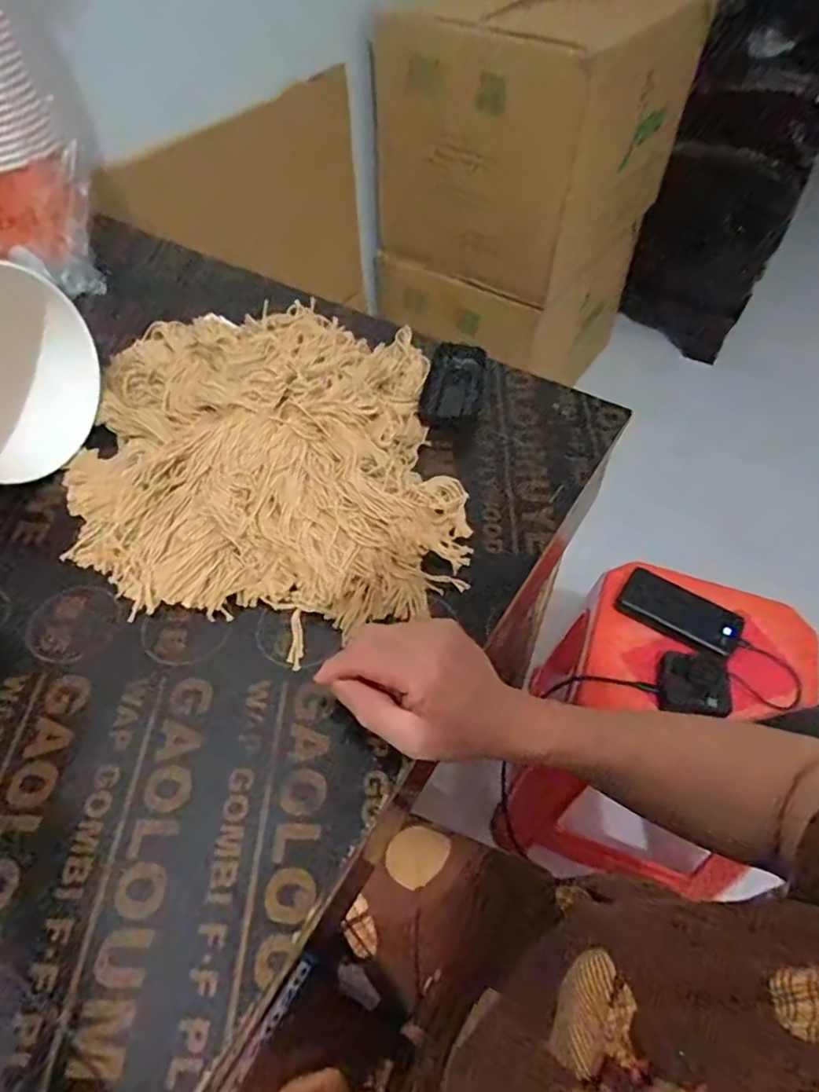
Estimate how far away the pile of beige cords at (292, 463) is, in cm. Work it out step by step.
Edges: (66, 494), (467, 494)
True size ≈ 34.0 cm
Size in pixels = 467 − 66 = 401 px
Focal length ≈ 610 px
Depth = focal length × true size / size in pixels = 610 × 34.0 / 401 = 51.7 cm
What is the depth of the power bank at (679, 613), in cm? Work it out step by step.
Edges: (623, 584), (739, 642)
True size ≈ 17.8 cm
Size in pixels = √((739 − 623)² + (642 − 584)²) = 130 px
Depth = focal length × true size / size in pixels = 610 × 17.8 / 130 = 83.5 cm
